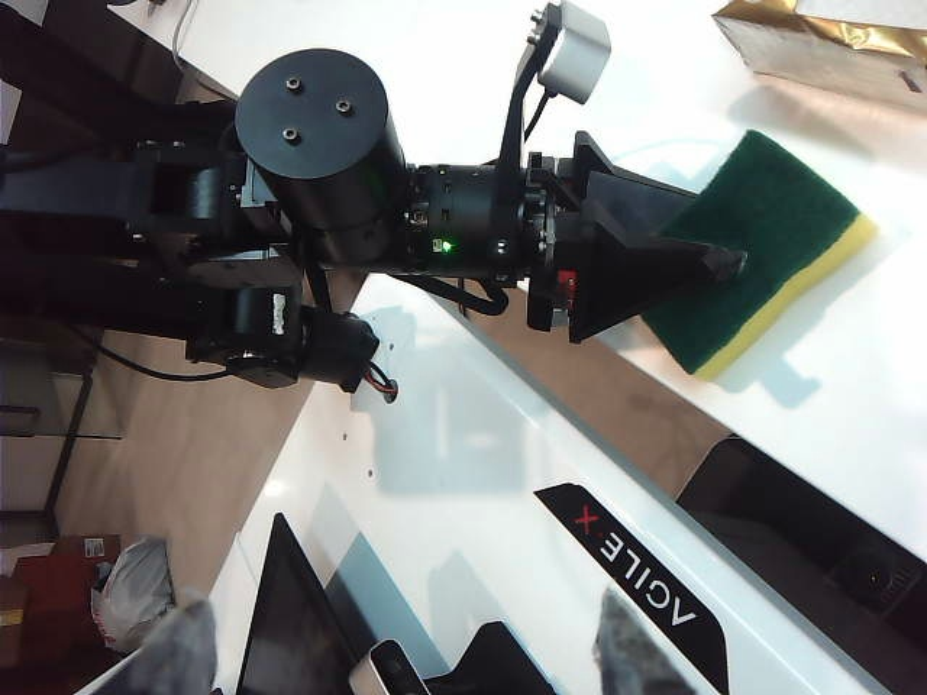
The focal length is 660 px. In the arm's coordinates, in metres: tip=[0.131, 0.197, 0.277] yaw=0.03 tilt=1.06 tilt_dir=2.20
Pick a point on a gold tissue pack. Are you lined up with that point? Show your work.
Gold tissue pack: pixel (826, 44)
Spot straight below the gripper: (907, 557)
Offset right in the picture ≈ 0.010 m (measured in the arm's xy plane; from this camera angle, the point appears left of the landing spot)
Offset up in the picture ≈ 0.205 m
Picture right, in the arm's axes = (cos(yaw), sin(yaw)) = (cos(0.03), sin(0.03)) = (1.000, 0.030)
Picture up, in the arm's axes = (-sin(yaw), cos(yaw)) = (-0.030, 1.000)
Move = offset right · picture right + offset up · picture up = 0.010 · (1.000, 0.030) + 0.205 · (-0.030, 1.000) = (0.004, 0.205) m
Goal = tip + move = (0.131, 0.197) + (0.004, 0.205) = (0.135, 0.402) m
Distance to move = √(0.004² + 0.205²) = 0.205 m
Lined up (within 0.02 m)? 0.205 ≥ 0.02, so no
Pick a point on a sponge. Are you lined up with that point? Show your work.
Sponge: pixel (768, 245)
Spot straight below the gripper: (907, 557)
Offset right in the picture ≈ -0.031 m
Offset up in the picture ≈ 0.136 m
Picture right, in the arm's axes = (cos(yaw), sin(yaw)) = (cos(0.03), sin(0.03)) = (1.000, 0.030)
Picture up, in the arm's axes = (-sin(yaw), cos(yaw)) = (-0.030, 1.000)
Move = offset right · picture right + offset up · picture up = -0.031 · (1.000, 0.030) + 0.136 · (-0.030, 1.000) = (-0.035, 0.135) m
Goal = tip + move = (0.131, 0.197) + (-0.035, 0.135) = (0.096, 0.332) m
Distance to move = √((-0.035)² + 0.135²) = 0.139 m
Lined up (within 0.02 m)? 0.139 ≥ 0.02, so no
